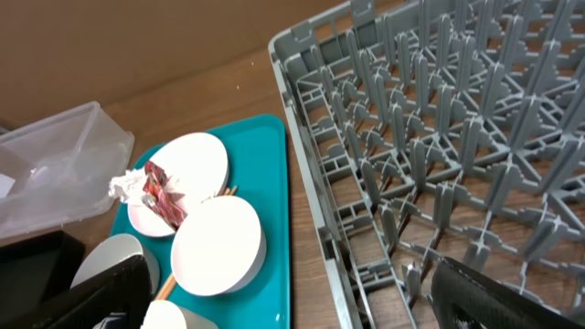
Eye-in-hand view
<question>dist the surface at (490,164) to the surface at (277,155) in centimeters? Number only.</question>
<answer>27.2</answer>
<question>For the log: distance between the surface at (504,117) and the surface at (181,171) in centimeters? Number only.</question>
<answer>47.2</answer>
<question>Depth reading at the surface at (277,155) in centimeters? Number only.</question>
<answer>45.1</answer>
<question>What's the distance to the surface at (300,196) from the camera position in centimeters? Number only.</question>
<answer>40.2</answer>
<question>distance from camera to the surface at (490,164) in centimeters? Number only.</question>
<answer>32.7</answer>
<question>Compared with the surface at (504,117), is the surface at (106,295) farther from the camera? Answer yes or no.</question>
<answer>No.</answer>
